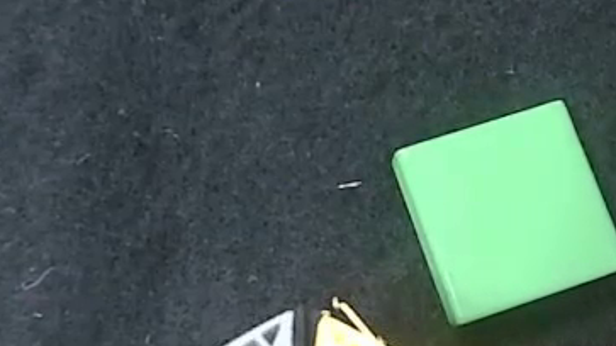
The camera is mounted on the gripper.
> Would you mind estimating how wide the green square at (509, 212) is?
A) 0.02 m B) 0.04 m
B)
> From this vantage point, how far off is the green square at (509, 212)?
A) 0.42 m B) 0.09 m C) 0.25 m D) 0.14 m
D)
